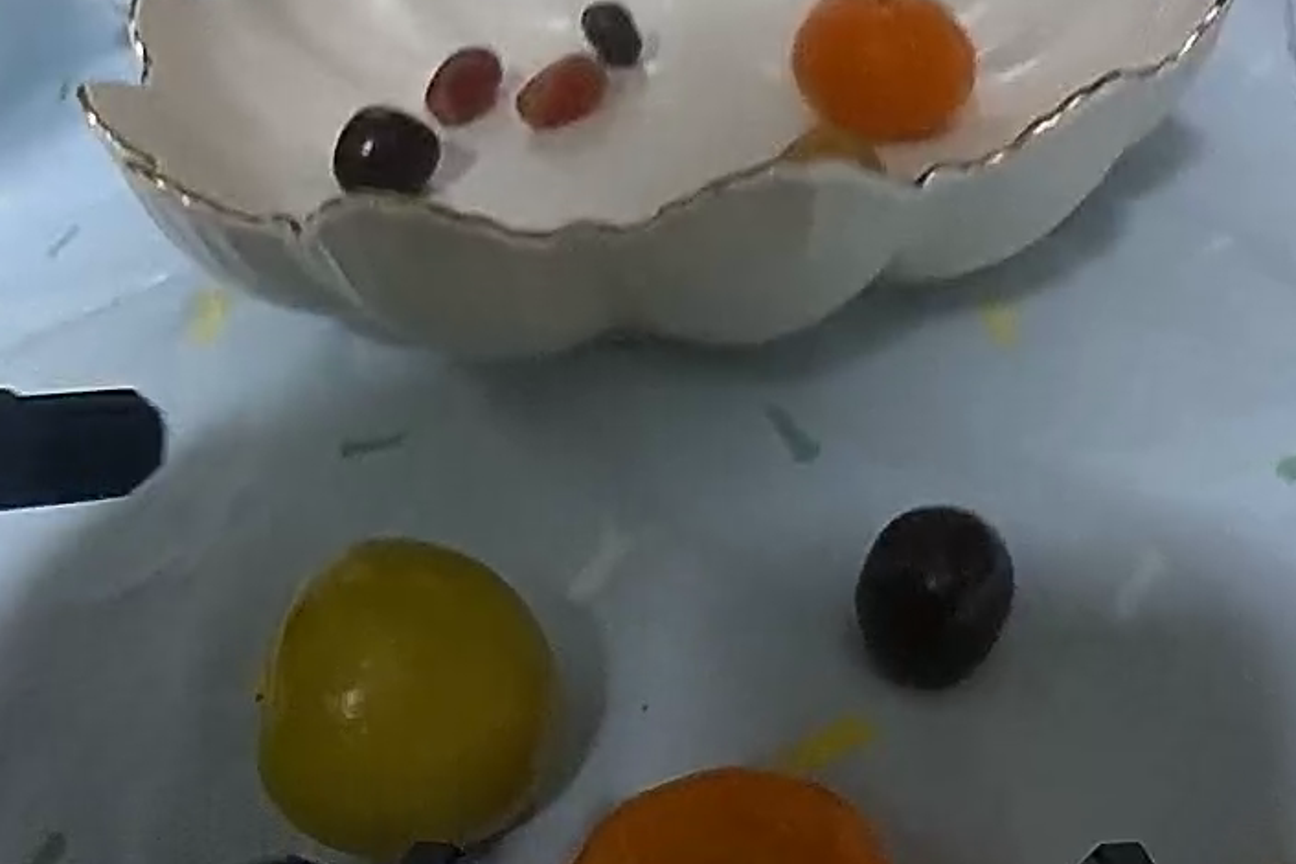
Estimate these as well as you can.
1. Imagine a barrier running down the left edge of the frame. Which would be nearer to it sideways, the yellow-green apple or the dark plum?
the yellow-green apple
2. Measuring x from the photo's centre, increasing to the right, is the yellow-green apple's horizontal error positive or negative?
negative
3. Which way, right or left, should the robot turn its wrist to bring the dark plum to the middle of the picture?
right
